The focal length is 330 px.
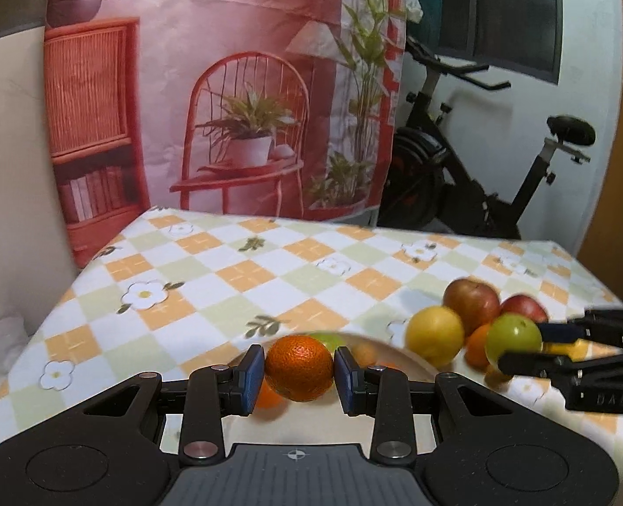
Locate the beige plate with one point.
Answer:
[409,363]

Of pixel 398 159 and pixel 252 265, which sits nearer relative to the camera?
pixel 252 265

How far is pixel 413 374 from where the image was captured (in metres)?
0.254

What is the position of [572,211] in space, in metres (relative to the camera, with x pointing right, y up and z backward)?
(1.180, 0.213, -1.124)

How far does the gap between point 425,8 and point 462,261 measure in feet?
5.805

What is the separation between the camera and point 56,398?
19.6 centimetres

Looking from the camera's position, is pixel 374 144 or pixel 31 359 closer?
pixel 31 359

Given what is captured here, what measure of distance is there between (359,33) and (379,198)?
74.6 cm

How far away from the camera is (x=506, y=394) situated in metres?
0.254

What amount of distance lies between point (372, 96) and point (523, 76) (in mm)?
773

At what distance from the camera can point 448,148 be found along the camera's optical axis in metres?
1.281

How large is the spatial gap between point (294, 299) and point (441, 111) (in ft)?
4.104

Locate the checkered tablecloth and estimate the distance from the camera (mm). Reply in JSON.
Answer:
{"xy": [260, 278], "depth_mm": 392}

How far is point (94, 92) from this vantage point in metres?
0.516

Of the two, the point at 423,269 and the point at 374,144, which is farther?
the point at 374,144

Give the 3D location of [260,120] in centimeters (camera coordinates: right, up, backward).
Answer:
(-13.9, 37.7, -87.0)

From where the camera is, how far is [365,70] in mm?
1064

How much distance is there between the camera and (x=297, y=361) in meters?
0.141

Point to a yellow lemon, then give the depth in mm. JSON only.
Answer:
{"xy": [435, 336], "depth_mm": 260}

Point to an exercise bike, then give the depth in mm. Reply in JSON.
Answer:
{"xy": [476, 188], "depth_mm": 1097}

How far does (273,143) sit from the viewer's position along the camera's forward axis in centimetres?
93.7
